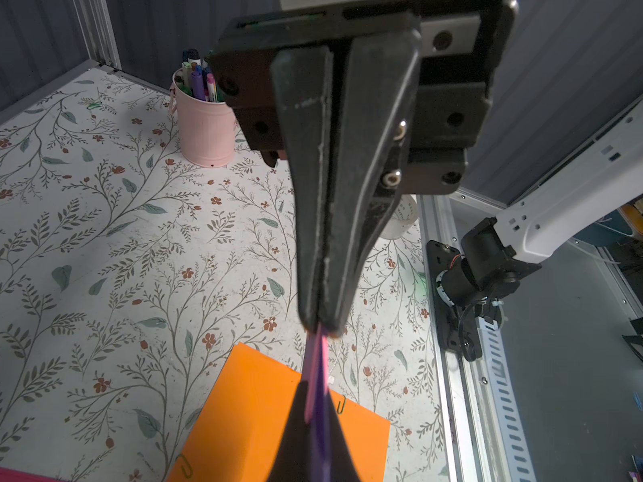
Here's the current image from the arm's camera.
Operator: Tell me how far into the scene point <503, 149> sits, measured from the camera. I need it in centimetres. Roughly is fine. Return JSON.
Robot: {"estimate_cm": 62}
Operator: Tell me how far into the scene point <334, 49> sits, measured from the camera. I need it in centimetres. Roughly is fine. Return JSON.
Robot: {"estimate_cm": 9}
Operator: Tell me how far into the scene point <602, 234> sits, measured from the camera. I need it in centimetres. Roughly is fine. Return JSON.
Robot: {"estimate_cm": 71}
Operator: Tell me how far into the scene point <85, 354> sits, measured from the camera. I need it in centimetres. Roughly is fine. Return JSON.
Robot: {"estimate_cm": 27}
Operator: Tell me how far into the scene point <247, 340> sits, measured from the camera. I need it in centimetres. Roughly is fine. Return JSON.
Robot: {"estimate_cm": 34}
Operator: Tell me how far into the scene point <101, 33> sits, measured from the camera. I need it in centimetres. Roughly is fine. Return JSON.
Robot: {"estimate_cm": 53}
